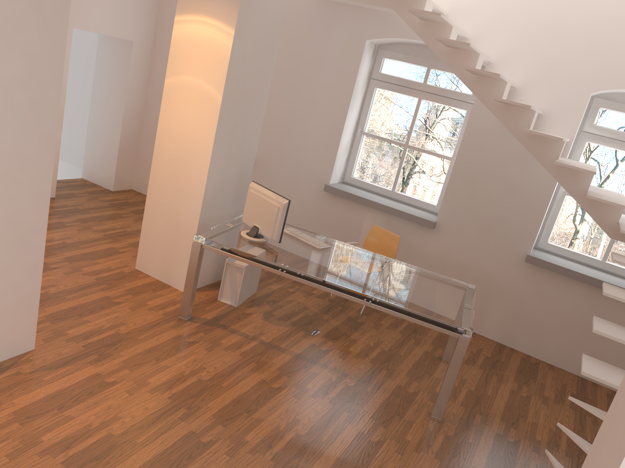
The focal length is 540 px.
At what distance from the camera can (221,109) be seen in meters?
4.51

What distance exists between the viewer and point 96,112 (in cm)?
731

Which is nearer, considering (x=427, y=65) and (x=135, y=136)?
(x=427, y=65)

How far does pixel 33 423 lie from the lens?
3.00 metres

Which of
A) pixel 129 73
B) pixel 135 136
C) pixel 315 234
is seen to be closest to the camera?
pixel 315 234

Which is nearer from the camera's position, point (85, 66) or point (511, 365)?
point (511, 365)

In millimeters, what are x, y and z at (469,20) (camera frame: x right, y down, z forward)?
(1541, -2097, 5306)

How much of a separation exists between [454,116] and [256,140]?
11.7 ft

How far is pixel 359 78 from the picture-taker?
6002 millimetres

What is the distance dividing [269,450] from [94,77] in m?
5.86

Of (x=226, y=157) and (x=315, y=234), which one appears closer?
(x=226, y=157)

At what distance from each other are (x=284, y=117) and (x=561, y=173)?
319 cm

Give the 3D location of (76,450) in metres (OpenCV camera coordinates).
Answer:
(-1.26, 1.16, 2.89)

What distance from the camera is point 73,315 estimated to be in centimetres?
416

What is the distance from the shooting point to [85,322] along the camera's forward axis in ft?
13.5

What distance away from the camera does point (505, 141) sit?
17.5ft

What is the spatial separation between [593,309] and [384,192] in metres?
2.49

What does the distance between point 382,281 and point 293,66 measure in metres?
3.12

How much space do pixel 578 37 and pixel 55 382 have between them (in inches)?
200

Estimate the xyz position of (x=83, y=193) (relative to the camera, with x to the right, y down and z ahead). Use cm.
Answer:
(-296, -52, 699)

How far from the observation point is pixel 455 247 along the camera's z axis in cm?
570

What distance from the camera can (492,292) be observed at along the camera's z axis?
5601 mm

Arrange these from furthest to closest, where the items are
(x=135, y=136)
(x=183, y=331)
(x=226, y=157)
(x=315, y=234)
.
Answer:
1. (x=135, y=136)
2. (x=315, y=234)
3. (x=226, y=157)
4. (x=183, y=331)
